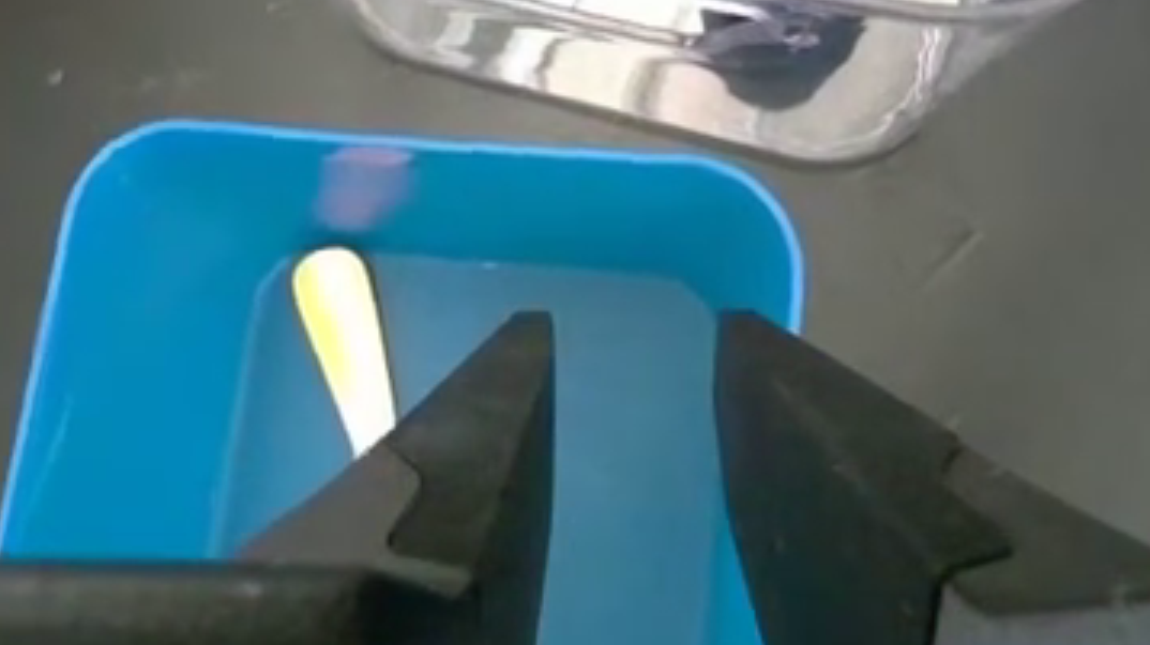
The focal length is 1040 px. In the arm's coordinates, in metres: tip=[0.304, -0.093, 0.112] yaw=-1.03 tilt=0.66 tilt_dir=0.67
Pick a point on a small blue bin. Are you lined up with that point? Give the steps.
Small blue bin: pixel (184, 434)
Spot straight below the gripper: (637, 427)
Offset right in the image ≈ -0.096 m
Offset up in the image ≈ -0.003 m
Image right, in the arm's axes = (cos(yaw), sin(yaw)) = (cos(-1.03), sin(-1.03)) = (0.515, -0.857)
Image up, in the arm's axes = (-sin(yaw), cos(yaw)) = (0.857, 0.515)
Move = offset right · image right + offset up · image up = -0.096 · (0.515, -0.857) + (-0.003) · (0.857, 0.515) = (-0.052, 0.081) m
New position = tip + move = (0.304, -0.093) + (-0.052, 0.081) = (0.252, -0.012) m
Length of the move = √((-0.052)² + 0.081²) = 0.096 m
Lined up (within 0.02 m)? 0.096 ≥ 0.02, so no
